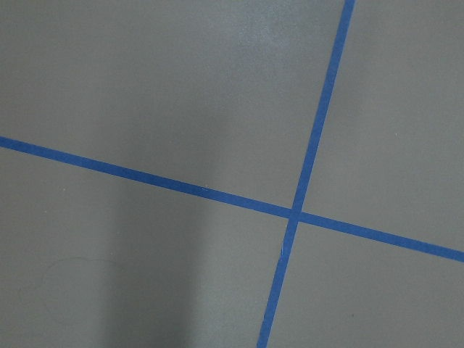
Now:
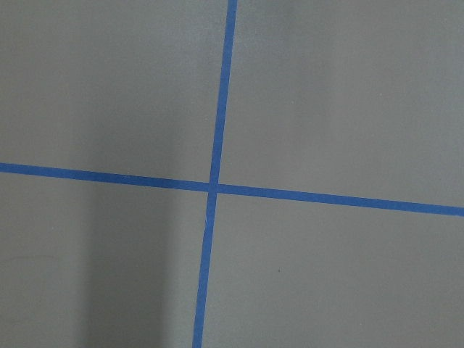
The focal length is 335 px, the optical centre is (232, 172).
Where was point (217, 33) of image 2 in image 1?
[324, 46]
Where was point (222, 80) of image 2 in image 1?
[323, 99]
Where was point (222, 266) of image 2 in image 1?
[292, 301]
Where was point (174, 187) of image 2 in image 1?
[253, 208]
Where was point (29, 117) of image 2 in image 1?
[110, 111]
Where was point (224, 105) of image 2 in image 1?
[320, 127]
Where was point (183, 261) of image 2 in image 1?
[251, 289]
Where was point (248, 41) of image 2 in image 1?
[357, 60]
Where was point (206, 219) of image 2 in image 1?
[283, 248]
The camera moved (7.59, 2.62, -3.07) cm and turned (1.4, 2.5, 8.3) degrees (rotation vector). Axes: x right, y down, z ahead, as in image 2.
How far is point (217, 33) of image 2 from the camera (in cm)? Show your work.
Same point in image 1: (324, 46)
Lens distortion: small
With the camera's turn undone = (324, 46) rotated by (-1.4, -2.5, -8.3) degrees = (290, 46)
Shift in x = 290 - 217 = 73 px
Pixels from centre = 290 - 232 = 58 px
Depth = (focal length * move right - pixels from centre * move ahead) / shift = (335 * 7.59 - 58 * (-3.07)) / 73 = (2542.65 - (-178.06)) / 73 = 2720.71 / 73 = 37.3 cm
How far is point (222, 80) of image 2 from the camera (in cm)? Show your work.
Same point in image 1: (323, 99)
Lens distortion: small
With the camera's turn undone = (323, 99) rotated by (-1.4, -2.5, -8.3) degrees = (296, 97)
Shift in x = 296 - 222 = 74 px
Pixels from centre = 296 - 232 = 64 px
Depth = (focal length * move right - pixels from centre * move ahead) / shift = (335 * 7.59 - 64 * (-3.07)) / 74 = (2542.65 - (-196.48)) / 74 = 2739.13 / 74 = 37.0 cm
